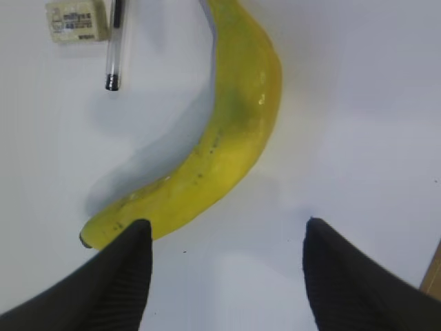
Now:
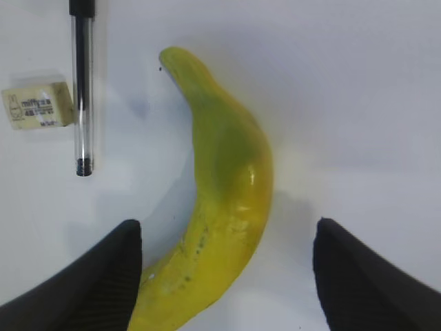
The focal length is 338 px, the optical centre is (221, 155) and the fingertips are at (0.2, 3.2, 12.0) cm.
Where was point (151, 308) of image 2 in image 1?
[165, 204]
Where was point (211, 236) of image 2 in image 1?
[224, 138]
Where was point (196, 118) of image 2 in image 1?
[221, 37]
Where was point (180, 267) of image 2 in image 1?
[194, 166]
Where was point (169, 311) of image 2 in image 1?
[182, 205]
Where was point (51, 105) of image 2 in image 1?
[90, 20]
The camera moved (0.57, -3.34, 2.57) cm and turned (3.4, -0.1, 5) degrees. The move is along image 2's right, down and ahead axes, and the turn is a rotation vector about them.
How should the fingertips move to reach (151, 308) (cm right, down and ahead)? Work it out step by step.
In image 1: (165, 204)
Lens distortion: small
Without the rotation = (165, 204) rotated by (-3.4, 0.1, -5) degrees = (170, 229)
Parallax in y = 229 - 308 = -79 px
Pixels from centre = 229 - 155 = 74 px
Depth = (focal length · move down - pixels from centre · move ahead) / parallax = (338 · (-3.34) - 74 · 2.57) / (-79) = (-1128.92 - 190.18) / (-79) = -1319.1 / (-79) = 16.7 cm
Right of the camera = (x - centre x) · depth / focal length = (151 - 221) · 16.7 / 338 = -3.5 cm
Down from the camera = (y - centre y) · depth / focal length = (308 - 155) · 16.7 / 338 = 7.6 cm
Offset = (right, down, depth) - fingertips = (-3.5, 7.6, 16.7) - (0.2, 3.2, 12.0) = (-3.7, 4.4, 4.7) cm
Is that point where the fingertips would close? no
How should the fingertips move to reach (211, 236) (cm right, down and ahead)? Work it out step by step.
In image 1: (224, 138)
Lens distortion: small
Without the rotation = (224, 138) rotated by (-3.4, 0.1, -5) degrees = (224, 158)
Parallax in y = 158 - 236 = -78 px
Pixels from centre = 158 - 155 = 3 px
Depth = (focal length · move down - pixels from centre · move ahead) / parallax = (338 · (-3.34) - 3 · 2.57) / (-78) = (-1128.92 - 7.71) / (-78) = -1136.63 / (-78) = 14.6 cm
Right of the camera = (x - centre x) · depth / focal length = (211 - 221) · 14.6 / 338 = -0.4 cm
Down from the camera = (y - centre y) · depth / focal length = (236 - 155) · 14.6 / 338 = 3.5 cm
Offset = (right, down, depth) - fingertips = (-0.4, 3.5, 14.6) - (0.2, 3.2, 12.0) = (-0.6, 0.3, 2.6) cm
Is that point where the fingertips would close? no
